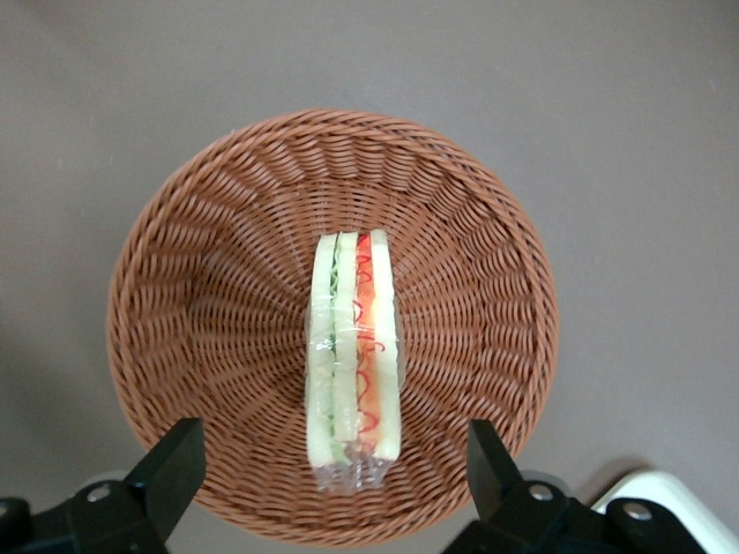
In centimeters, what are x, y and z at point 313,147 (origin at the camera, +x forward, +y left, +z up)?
(28.7, 3.8, 8.7)

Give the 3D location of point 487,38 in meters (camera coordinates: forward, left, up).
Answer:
(0.322, -0.083, 0.177)

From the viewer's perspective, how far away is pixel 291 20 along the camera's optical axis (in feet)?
1.026

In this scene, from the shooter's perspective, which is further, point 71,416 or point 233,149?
point 71,416

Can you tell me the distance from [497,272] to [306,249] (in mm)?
136

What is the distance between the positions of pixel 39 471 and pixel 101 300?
0.145 m

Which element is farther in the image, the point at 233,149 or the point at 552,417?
the point at 552,417

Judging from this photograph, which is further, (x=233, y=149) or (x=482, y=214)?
(x=482, y=214)

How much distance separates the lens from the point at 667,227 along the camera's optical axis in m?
0.348

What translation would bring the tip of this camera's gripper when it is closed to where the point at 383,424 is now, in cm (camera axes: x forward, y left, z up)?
(6.8, -1.8, -2.1)

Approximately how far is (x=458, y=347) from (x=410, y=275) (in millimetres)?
67

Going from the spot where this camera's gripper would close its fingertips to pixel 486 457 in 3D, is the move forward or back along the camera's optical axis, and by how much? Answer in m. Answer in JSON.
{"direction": "back", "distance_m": 0.042}

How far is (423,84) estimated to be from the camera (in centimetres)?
32.4

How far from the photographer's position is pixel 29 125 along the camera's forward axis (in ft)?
1.024

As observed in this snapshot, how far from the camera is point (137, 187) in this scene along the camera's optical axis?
0.322m

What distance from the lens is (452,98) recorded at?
0.326 m

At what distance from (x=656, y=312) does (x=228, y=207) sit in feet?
1.113

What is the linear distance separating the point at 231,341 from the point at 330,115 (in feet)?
0.571

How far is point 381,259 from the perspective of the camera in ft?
0.929

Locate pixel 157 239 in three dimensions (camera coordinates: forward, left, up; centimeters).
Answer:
(28.0, 13.5, 2.7)

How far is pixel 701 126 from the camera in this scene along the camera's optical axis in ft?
1.110

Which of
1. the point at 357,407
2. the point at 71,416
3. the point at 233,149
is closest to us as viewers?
the point at 357,407

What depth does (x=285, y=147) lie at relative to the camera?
28.1 centimetres

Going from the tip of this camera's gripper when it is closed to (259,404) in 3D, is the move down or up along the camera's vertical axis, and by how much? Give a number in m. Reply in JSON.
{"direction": "down", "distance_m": 0.039}

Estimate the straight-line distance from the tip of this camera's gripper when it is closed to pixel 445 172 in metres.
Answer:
0.180

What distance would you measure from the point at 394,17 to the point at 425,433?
0.307 meters

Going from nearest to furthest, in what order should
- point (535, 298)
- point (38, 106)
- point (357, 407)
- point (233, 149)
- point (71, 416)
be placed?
point (357, 407) < point (233, 149) < point (535, 298) < point (38, 106) < point (71, 416)
